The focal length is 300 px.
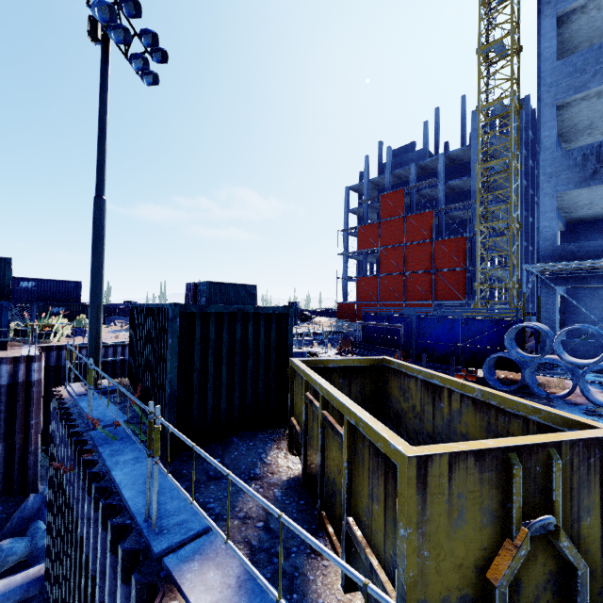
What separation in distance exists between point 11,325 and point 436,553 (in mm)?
34362

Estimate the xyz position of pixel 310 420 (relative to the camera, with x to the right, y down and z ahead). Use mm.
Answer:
(124, 1646, 4164)

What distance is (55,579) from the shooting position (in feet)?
23.1

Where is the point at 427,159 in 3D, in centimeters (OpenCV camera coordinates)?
(1755, -1978, 4206)

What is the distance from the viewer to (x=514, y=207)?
34.2 meters

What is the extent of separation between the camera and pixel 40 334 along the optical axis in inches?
755

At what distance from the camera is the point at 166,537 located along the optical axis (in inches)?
130

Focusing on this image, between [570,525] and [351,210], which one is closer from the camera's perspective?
[570,525]

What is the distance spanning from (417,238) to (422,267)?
3.92m

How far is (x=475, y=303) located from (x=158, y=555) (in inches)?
1068

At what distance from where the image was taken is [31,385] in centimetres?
1472

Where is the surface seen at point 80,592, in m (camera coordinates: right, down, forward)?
(-3.60, 4.74, 4.91)

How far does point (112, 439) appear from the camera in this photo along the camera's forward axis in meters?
5.60

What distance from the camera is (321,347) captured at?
20.2 metres

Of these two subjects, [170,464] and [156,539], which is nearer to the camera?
[156,539]

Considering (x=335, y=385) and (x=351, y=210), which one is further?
(x=351, y=210)

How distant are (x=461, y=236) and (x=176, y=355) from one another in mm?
38946

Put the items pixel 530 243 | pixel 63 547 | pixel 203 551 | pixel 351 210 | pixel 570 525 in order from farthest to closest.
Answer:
pixel 351 210 → pixel 530 243 → pixel 63 547 → pixel 203 551 → pixel 570 525

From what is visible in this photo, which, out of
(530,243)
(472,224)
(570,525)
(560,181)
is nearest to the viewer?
(570,525)

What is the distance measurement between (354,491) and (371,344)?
14536 millimetres

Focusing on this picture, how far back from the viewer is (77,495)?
5.31 m

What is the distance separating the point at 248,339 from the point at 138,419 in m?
3.38

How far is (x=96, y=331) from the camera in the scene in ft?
29.3
